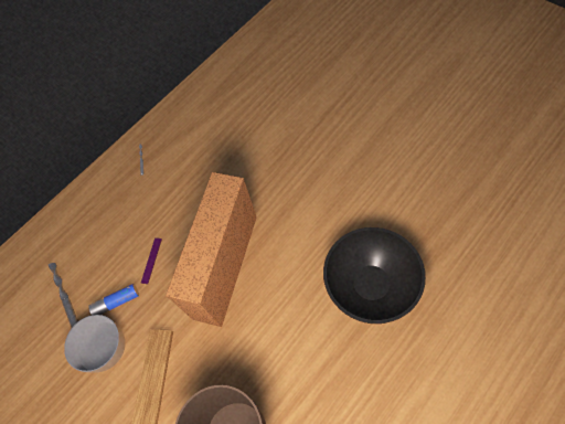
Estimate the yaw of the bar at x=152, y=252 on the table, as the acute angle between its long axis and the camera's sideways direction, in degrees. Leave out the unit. 80
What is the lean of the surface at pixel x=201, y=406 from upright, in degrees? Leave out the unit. 4
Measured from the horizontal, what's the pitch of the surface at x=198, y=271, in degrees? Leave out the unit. 0
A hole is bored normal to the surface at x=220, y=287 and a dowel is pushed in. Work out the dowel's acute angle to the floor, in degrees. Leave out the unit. 0
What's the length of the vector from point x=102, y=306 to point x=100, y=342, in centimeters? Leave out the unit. 5
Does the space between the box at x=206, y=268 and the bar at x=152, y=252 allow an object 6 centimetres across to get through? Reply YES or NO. YES.
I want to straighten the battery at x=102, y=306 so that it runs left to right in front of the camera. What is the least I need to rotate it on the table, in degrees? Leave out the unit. 26
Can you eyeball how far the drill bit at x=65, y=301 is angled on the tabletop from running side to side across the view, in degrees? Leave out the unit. 60
